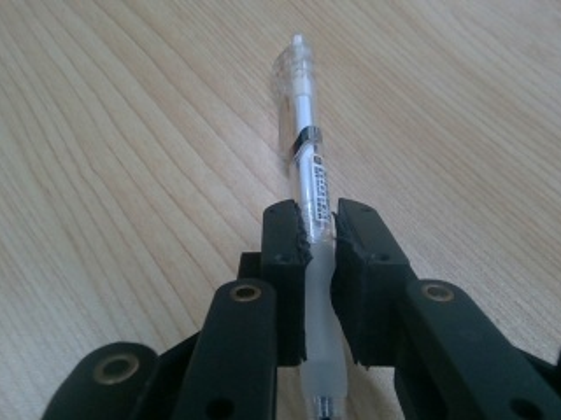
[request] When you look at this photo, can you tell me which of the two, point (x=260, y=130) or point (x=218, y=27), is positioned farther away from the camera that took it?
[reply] point (x=218, y=27)
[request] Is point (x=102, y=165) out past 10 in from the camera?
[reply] nope
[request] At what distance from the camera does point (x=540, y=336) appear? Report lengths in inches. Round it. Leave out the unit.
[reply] 4
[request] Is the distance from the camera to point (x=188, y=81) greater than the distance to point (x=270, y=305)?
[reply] yep
